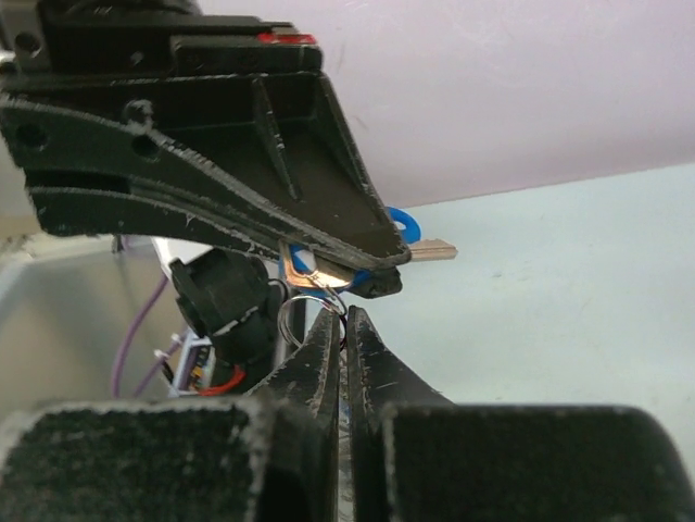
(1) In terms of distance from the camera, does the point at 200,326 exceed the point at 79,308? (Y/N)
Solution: N
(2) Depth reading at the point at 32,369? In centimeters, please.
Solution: 58.7
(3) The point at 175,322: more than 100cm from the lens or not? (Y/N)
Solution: N
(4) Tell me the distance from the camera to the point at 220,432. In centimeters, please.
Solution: 3.3
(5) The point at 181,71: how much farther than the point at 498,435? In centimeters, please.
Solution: 11.2
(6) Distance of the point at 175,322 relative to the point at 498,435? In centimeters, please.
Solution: 62.3
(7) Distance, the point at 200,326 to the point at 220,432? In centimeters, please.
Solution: 44.3
